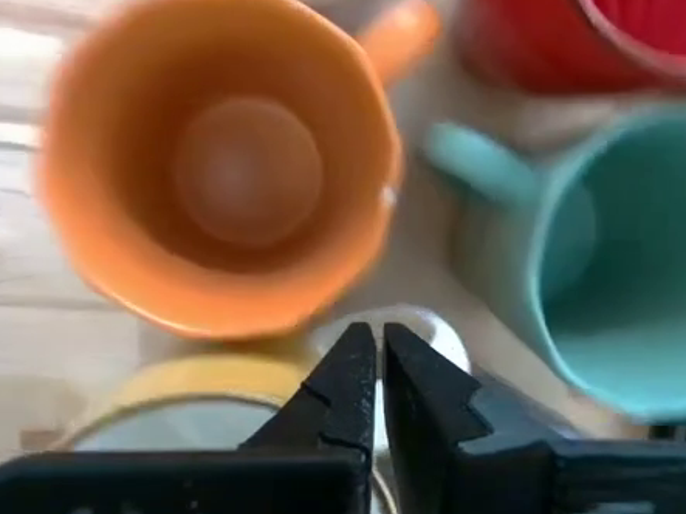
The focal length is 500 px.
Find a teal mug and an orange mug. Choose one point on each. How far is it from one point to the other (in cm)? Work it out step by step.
Teal mug: pixel (637, 250), depth ~ 20.4 cm
Orange mug: pixel (220, 160), depth ~ 20.9 cm
Difference across the image ~ 17.5 cm
Depth difference = 20.9 - 20.4 = 0.5 cm
Straight-line distance = sqrt(difference across the image**2 + depth difference**2) = sqrt(17.5**2 + 0.5**2) = 17.5 cm
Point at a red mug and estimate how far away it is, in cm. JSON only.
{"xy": [561, 36], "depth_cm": 13.0}
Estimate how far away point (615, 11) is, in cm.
19.7
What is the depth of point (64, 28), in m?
0.24
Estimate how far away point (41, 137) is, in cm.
11.9
